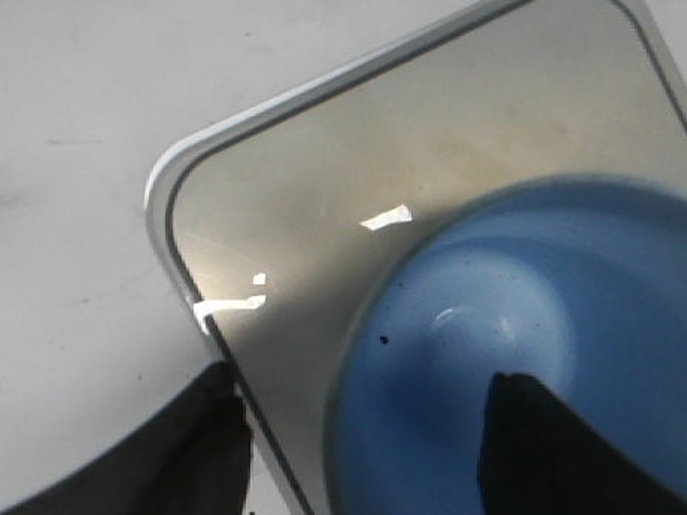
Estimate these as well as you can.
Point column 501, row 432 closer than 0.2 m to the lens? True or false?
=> true
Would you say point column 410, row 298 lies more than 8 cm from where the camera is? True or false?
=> true
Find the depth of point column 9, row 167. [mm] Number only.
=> 219
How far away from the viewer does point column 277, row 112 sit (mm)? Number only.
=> 182
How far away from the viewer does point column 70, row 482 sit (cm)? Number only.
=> 8.3
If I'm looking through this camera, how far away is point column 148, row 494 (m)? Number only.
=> 0.081
